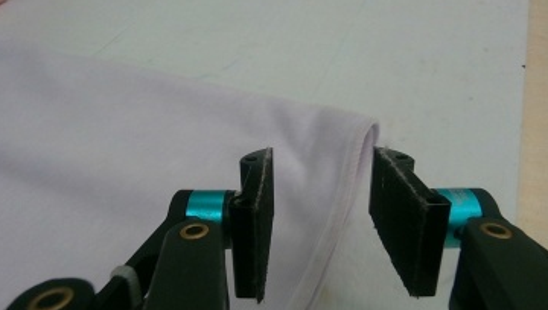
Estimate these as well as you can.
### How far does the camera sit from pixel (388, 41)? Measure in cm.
~24.6 cm

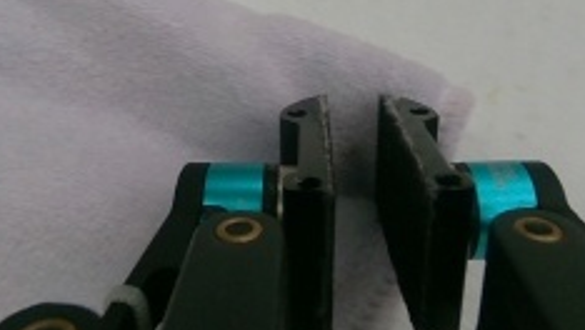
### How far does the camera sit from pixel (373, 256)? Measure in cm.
~10.3 cm

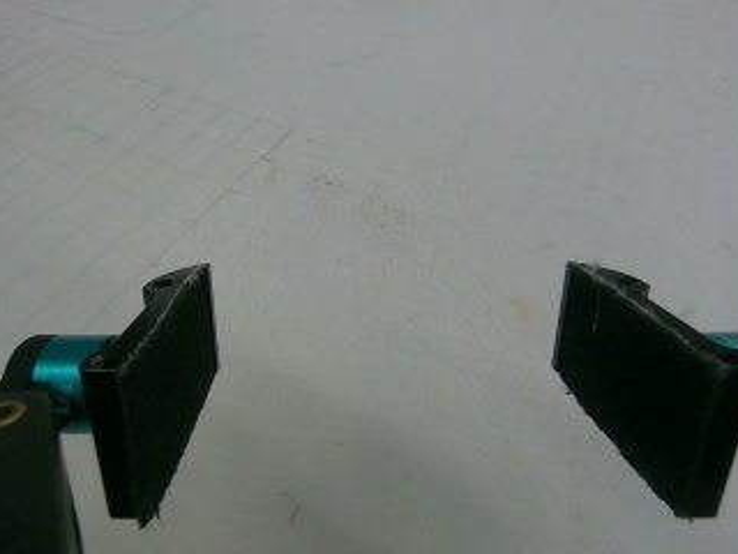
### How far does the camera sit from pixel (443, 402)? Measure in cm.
~15.3 cm

